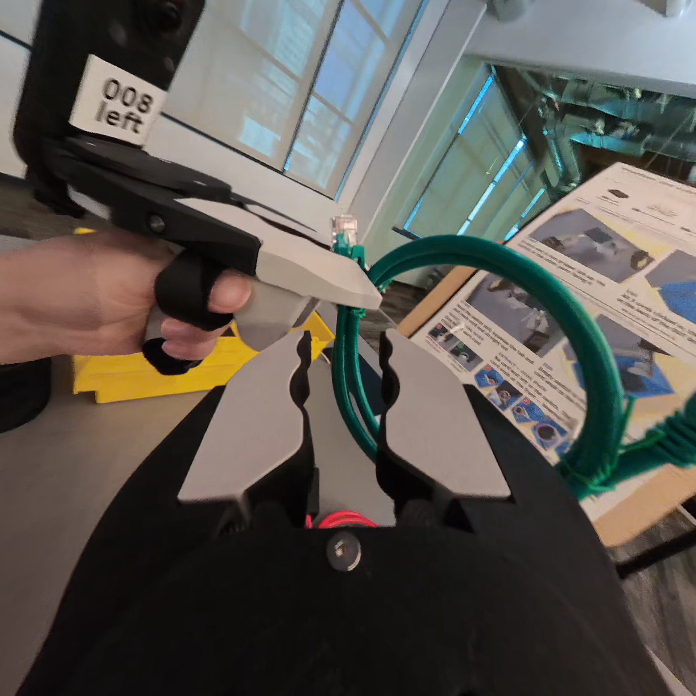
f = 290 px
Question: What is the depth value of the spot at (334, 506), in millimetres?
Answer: around 345 millimetres

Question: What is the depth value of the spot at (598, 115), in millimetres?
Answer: around 3041 millimetres

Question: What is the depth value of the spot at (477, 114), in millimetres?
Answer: around 3751 millimetres

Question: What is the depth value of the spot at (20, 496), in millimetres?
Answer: around 224 millimetres

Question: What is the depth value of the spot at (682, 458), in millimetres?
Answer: around 68 millimetres

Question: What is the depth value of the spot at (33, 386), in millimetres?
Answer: around 275 millimetres

